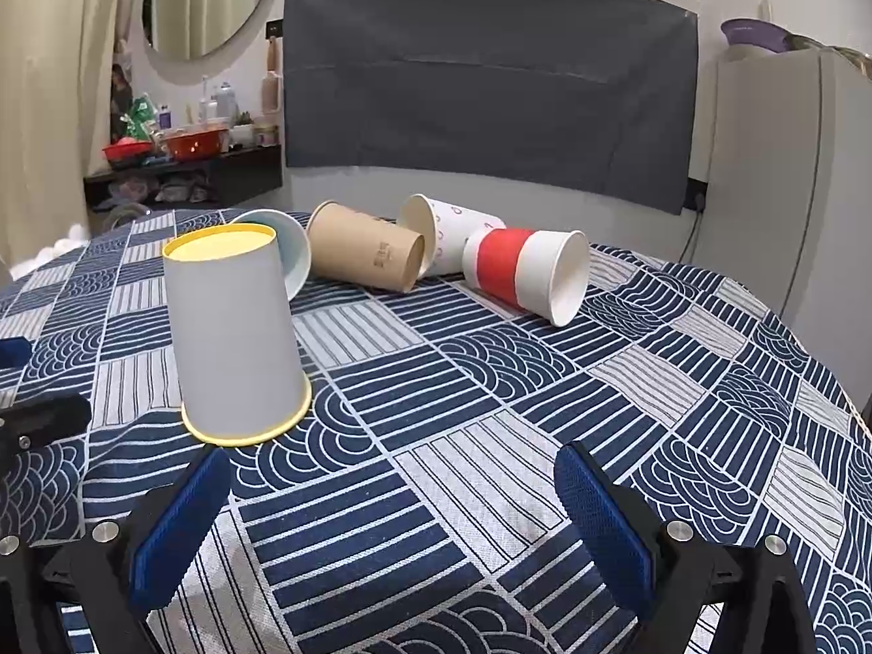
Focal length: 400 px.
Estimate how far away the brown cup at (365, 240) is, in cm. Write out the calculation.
True size ~ 5.6 cm
Endpoints: (355, 283), (371, 216)
Size in pixels = sqrt((371 - 355)**2 + (283 - 216)**2) = 69 px
Distance from the camera = focal length * true size / size in pixels = 400 * 5.6 / 69 = 32.5 cm
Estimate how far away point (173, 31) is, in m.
0.949
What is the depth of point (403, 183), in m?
1.051
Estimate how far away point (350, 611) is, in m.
0.114
